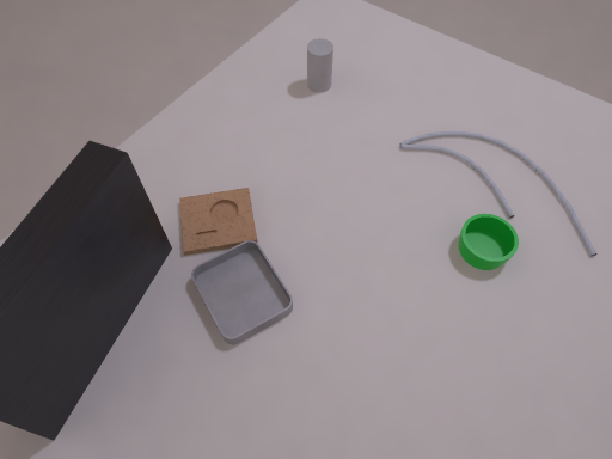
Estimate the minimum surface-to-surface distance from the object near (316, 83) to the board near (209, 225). Approximately 18 centimeters
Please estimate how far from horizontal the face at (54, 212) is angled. Approximately 0 degrees
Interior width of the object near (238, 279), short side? Approximately 7 centimeters
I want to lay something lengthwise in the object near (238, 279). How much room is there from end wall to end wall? Approximately 8 centimeters
